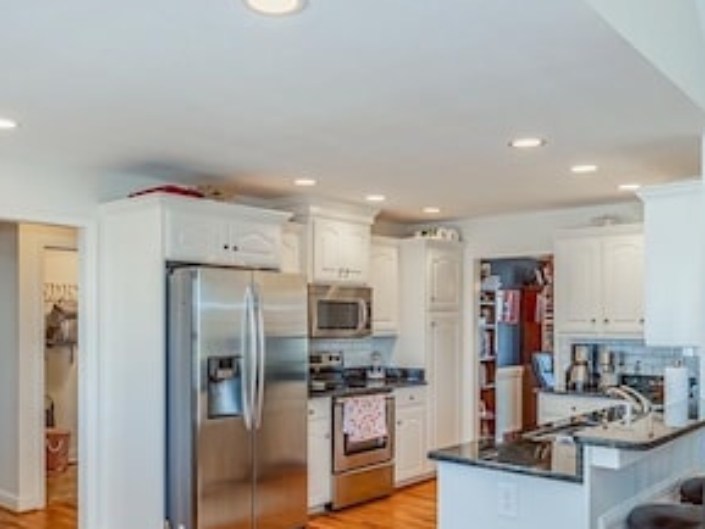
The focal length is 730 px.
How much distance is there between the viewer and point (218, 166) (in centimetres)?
452

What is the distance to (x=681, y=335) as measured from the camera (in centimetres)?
387

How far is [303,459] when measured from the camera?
4.67m

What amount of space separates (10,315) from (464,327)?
3.73 m

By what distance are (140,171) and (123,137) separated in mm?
929

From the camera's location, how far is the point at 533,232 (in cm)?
644

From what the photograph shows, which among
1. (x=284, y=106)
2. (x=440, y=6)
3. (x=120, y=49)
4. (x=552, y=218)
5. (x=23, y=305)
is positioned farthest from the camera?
(x=552, y=218)

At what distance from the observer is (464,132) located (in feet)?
12.0

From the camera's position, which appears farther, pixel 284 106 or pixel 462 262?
pixel 462 262

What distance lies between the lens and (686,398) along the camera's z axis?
12.0 ft

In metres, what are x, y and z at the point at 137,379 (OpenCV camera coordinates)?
(-1.27, 0.70, 4.39)

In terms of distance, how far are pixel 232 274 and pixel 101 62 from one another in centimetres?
172

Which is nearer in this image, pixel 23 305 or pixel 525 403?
pixel 23 305

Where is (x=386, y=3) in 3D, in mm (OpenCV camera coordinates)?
(104, -748, 2219)

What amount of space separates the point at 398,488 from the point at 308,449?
4.17 feet

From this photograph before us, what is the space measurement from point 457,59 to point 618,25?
1.78 ft

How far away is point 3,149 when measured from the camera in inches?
162

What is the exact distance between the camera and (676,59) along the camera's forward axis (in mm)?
2917

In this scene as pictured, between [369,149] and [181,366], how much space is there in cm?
160

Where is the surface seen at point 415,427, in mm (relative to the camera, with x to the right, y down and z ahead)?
(538, 1382, 6039)

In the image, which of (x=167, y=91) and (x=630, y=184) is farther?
(x=630, y=184)

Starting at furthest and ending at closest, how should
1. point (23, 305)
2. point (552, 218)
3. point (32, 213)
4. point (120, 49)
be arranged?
point (552, 218), point (23, 305), point (32, 213), point (120, 49)

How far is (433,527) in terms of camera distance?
4822mm
